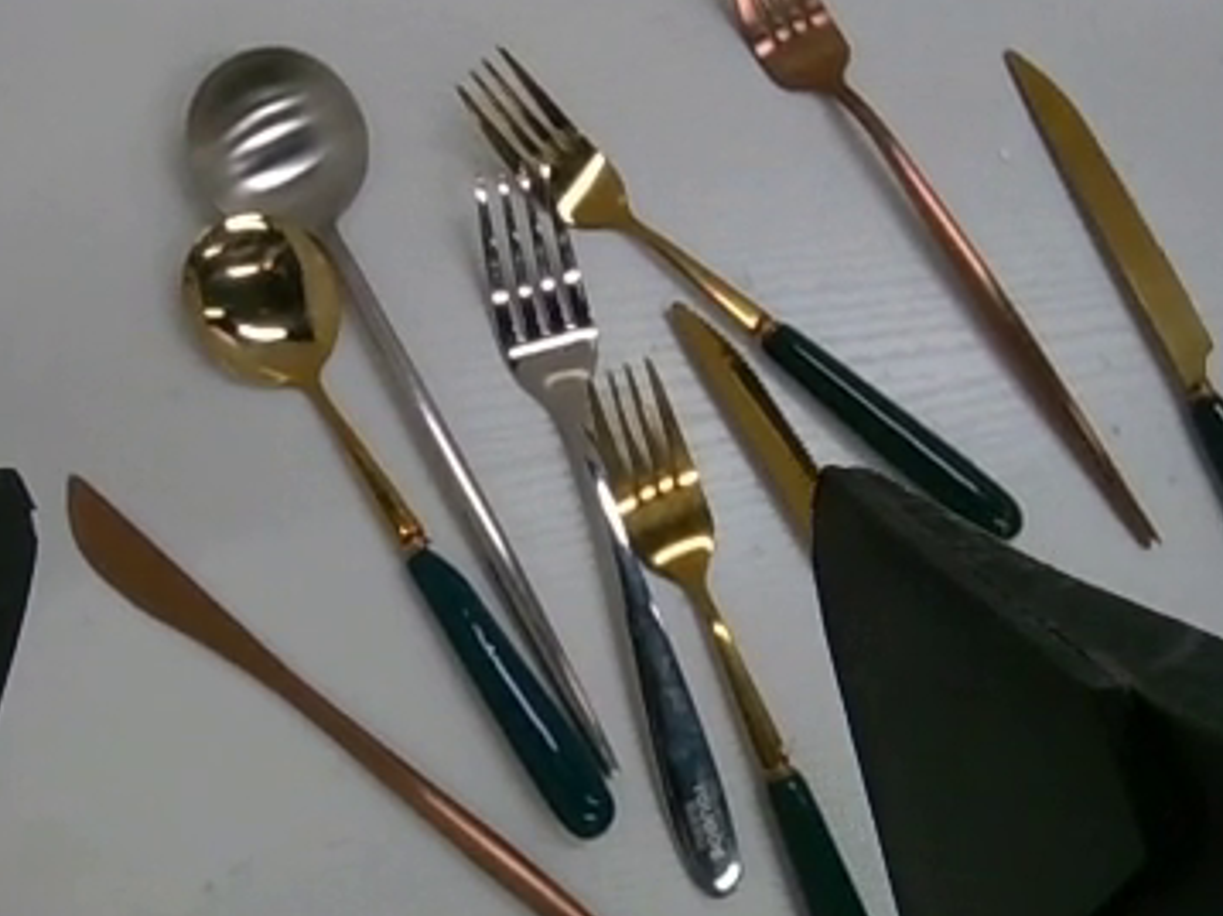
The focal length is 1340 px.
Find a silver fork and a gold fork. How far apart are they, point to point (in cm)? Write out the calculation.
Silver fork: pixel (534, 281), depth ≈ 36.8 cm
Gold fork: pixel (784, 22), depth ≈ 39.3 cm
Offset across the image ≈ 10.8 cm
Depth offset = 39.3 − 36.8 = 2.5 cm
Distance = √(offset across the image² + depth offset²) = √(10.8² + 2.5²) = 11.1 cm
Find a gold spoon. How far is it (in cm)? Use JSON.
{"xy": [261, 281], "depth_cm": 34.2}
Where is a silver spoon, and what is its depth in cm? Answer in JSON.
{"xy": [275, 124], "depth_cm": 35.4}
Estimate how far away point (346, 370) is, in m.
0.360
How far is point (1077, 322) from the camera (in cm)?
37.7
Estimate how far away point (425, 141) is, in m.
0.380
